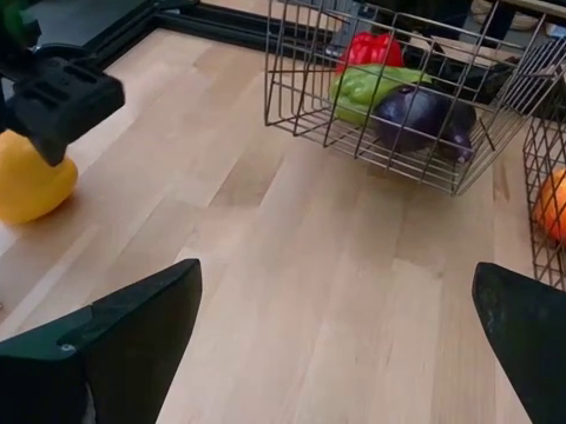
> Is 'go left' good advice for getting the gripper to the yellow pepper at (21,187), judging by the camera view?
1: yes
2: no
1
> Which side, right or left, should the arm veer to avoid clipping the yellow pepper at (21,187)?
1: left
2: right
2
